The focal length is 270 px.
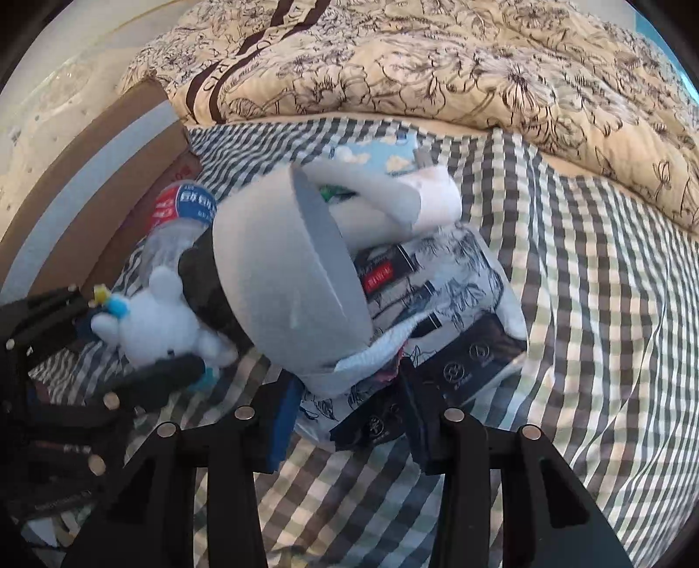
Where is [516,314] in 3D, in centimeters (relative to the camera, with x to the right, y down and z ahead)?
(7.4, 0.9, 10.2)

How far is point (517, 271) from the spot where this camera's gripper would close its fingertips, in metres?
0.11

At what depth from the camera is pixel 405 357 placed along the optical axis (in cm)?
10.8

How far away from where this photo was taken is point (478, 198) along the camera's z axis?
17.0cm

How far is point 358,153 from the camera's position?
0.20m

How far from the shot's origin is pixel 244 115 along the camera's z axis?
1.120ft

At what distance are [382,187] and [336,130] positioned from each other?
16.3cm

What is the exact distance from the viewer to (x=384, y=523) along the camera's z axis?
3.63 inches

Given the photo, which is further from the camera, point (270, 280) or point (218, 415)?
point (218, 415)

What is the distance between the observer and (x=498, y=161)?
0.16 meters

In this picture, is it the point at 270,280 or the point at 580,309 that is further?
the point at 580,309

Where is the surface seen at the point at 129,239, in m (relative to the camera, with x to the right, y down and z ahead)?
(-0.231, -0.056, 0.209)

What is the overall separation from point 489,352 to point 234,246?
0.10 metres

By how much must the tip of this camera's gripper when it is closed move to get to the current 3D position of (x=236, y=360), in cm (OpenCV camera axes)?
(-6.9, 0.4, 2.1)

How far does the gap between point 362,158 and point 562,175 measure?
0.19 m

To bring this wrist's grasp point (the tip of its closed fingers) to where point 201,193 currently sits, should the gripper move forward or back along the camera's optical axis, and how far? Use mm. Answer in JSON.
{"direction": "forward", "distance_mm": 50}

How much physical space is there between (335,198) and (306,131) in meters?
0.16

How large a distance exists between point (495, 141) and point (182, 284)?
239 millimetres

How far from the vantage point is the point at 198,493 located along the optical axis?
109 mm

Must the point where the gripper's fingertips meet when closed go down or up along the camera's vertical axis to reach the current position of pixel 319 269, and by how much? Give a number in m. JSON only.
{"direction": "up", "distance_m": 0.043}

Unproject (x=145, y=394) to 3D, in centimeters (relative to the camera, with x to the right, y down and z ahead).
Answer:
(-8.2, 4.0, 7.9)

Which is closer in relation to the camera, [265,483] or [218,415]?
[265,483]

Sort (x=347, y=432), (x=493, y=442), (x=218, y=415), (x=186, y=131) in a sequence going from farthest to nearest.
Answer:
(x=186, y=131), (x=218, y=415), (x=347, y=432), (x=493, y=442)

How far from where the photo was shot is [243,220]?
0.07 metres

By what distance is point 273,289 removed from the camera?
74 millimetres

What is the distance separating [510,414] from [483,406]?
0.02 meters

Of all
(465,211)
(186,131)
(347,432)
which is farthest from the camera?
(186,131)
